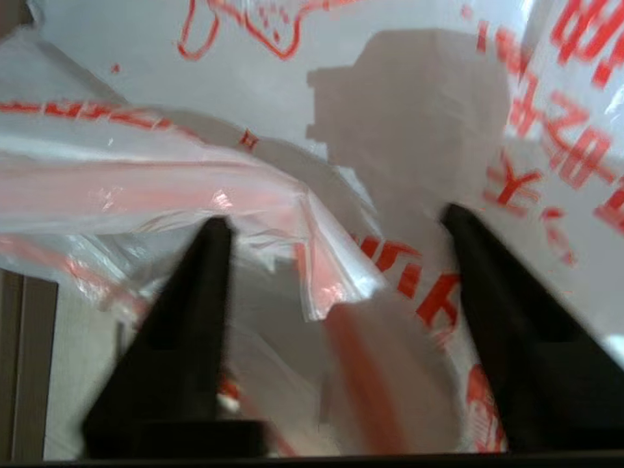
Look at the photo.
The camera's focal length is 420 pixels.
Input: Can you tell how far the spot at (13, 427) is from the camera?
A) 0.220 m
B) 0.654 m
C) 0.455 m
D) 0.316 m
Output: D
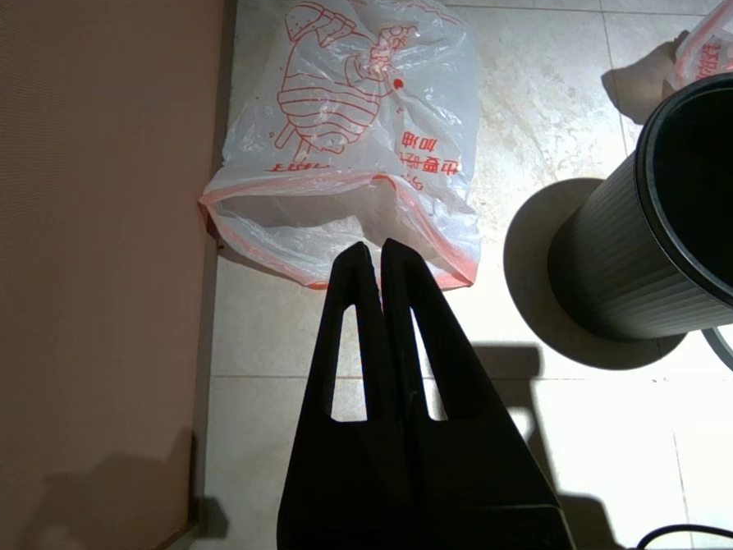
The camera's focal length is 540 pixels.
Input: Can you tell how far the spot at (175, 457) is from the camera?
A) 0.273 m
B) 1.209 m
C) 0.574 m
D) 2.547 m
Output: C
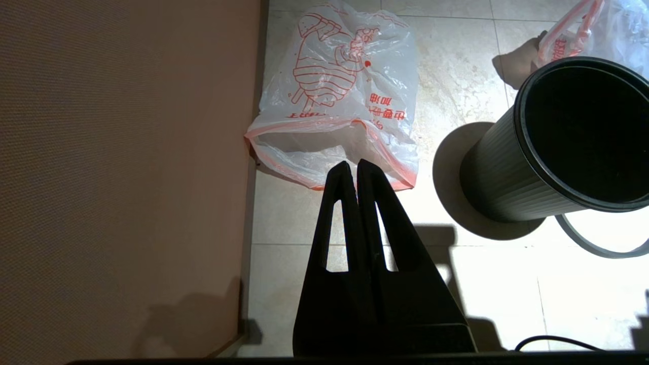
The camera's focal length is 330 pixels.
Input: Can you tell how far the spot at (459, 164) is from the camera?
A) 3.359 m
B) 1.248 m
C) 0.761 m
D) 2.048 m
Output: C
